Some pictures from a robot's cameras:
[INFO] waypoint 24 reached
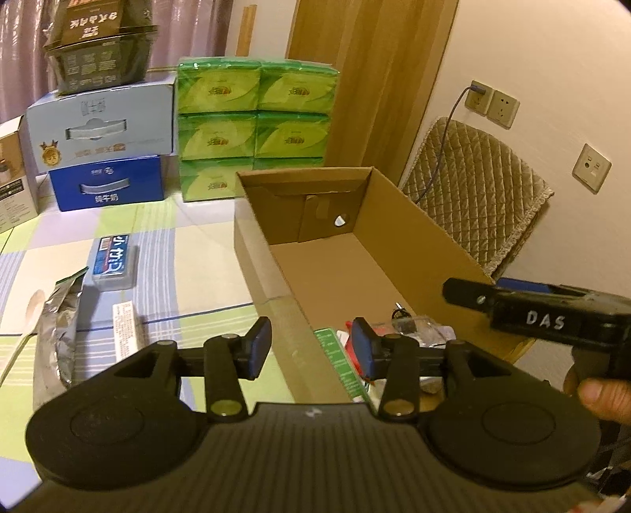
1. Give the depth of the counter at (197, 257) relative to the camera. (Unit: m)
0.402 metres.
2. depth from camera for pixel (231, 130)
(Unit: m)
0.434 metres.
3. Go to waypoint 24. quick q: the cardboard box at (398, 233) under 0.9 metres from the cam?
Yes.
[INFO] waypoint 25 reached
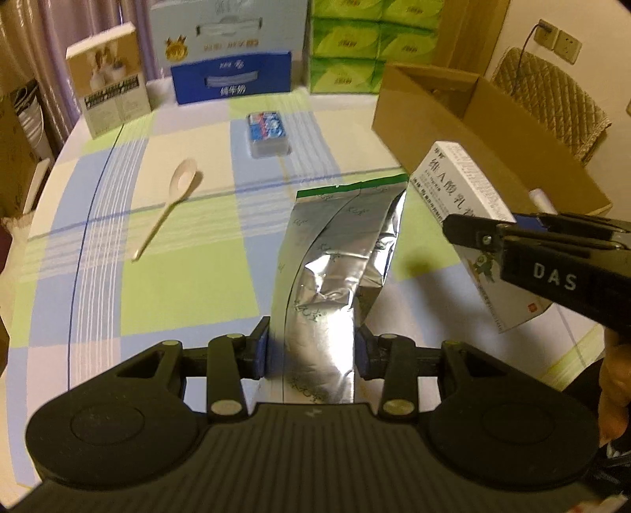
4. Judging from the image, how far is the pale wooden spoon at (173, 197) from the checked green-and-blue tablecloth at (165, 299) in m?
0.143 metres.
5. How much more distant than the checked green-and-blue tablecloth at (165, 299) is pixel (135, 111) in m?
0.166 metres.
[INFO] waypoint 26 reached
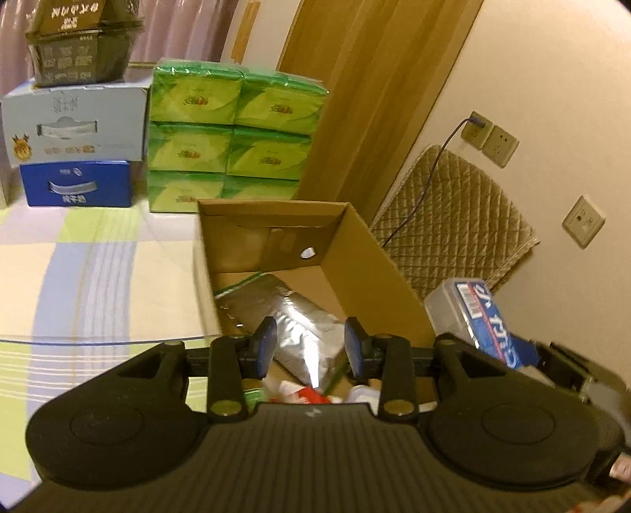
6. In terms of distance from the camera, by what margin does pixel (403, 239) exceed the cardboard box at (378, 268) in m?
0.473 metres.
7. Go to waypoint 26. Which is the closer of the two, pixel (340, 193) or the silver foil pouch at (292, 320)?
The silver foil pouch at (292, 320).
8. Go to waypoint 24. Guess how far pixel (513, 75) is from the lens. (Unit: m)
0.535 metres.
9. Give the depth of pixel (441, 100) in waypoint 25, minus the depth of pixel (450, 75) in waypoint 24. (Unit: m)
-0.282 metres.
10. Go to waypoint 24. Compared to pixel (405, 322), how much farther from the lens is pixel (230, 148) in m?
0.102 metres.
